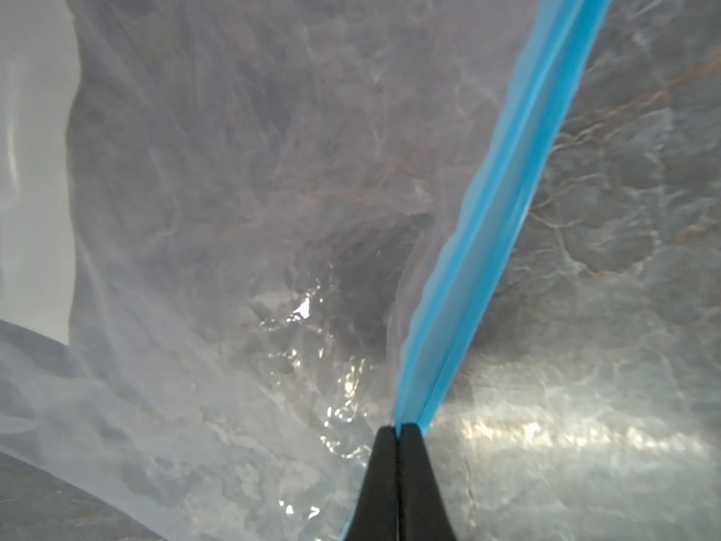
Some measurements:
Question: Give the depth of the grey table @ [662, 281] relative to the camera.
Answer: Roughly 7.7 cm.

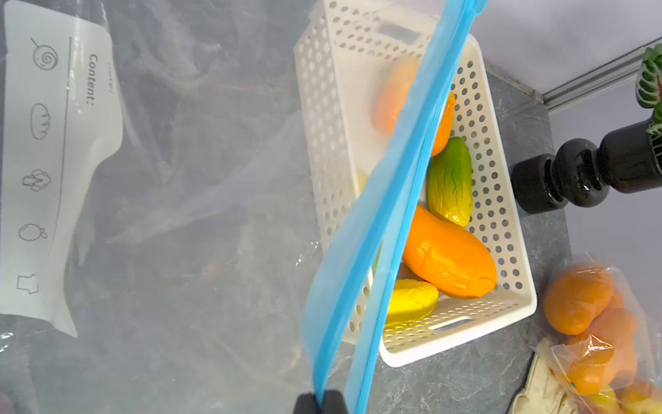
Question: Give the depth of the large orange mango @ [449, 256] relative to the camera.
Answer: Roughly 39.3 cm.

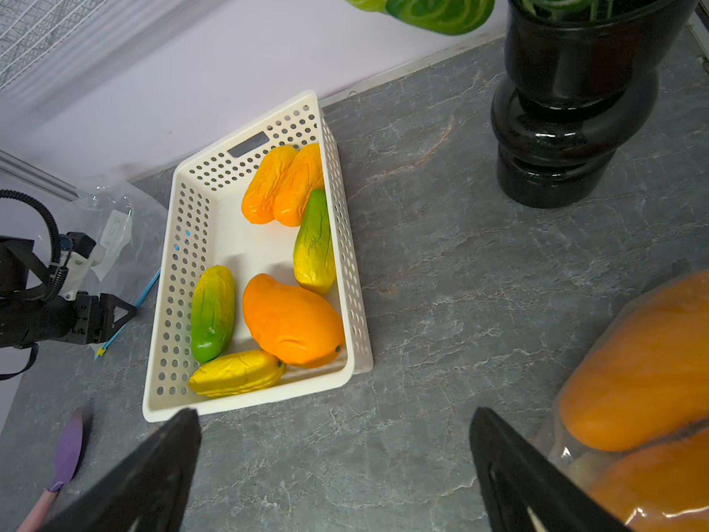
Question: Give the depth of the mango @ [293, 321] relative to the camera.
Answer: Roughly 29.7 cm.

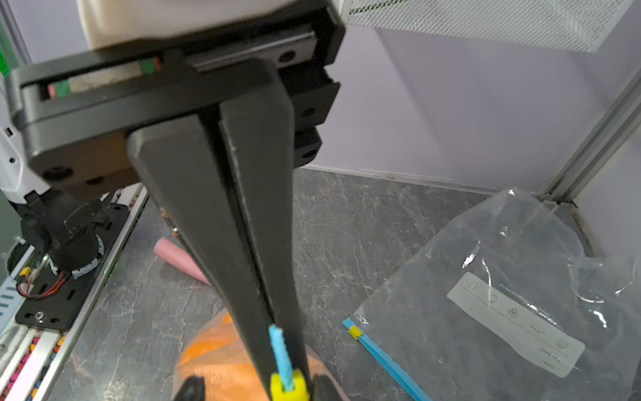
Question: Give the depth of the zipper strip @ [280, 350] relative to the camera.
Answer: Roughly 9.2 cm.

